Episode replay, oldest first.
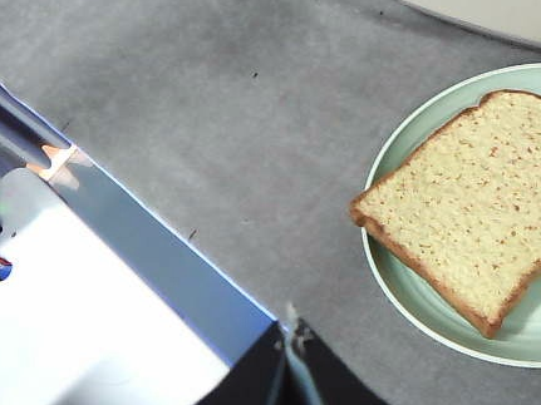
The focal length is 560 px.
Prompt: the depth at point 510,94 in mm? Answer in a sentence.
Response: It's about 366 mm away.

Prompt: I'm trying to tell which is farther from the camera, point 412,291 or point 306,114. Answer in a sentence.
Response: It would be point 306,114.

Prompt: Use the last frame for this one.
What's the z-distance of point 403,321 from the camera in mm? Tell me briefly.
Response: Estimated at 354 mm.

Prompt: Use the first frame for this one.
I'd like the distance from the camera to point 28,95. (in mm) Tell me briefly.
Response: Depth: 638 mm.

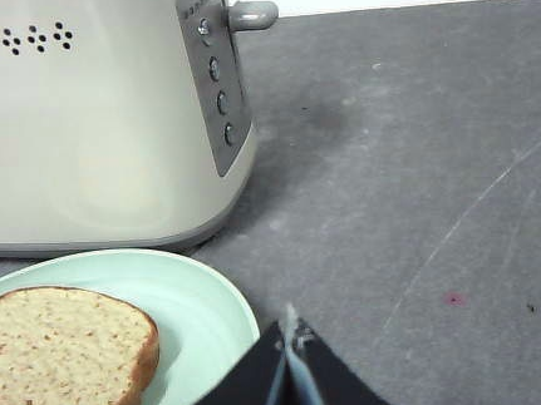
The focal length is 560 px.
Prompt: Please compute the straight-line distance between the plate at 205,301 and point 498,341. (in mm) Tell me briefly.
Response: Close to 149 mm.

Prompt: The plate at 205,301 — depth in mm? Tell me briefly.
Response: 302 mm from the camera.

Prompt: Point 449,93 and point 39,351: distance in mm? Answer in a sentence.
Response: I'd say 384 mm.

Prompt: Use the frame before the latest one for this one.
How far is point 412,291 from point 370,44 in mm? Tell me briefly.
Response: roughly 220 mm

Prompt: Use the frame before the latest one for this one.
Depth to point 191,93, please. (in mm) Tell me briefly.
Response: 534 mm or so.

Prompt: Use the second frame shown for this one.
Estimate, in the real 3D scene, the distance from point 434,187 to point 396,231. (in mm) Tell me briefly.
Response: Estimated: 54 mm.

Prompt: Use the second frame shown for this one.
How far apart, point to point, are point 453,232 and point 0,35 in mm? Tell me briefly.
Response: Just about 263 mm.

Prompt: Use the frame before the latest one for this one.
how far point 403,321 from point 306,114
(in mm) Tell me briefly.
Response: Estimated: 191 mm.

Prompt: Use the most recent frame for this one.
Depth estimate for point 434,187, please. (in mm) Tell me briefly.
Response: Close to 378 mm.

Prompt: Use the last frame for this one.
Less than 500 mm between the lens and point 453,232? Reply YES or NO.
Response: YES

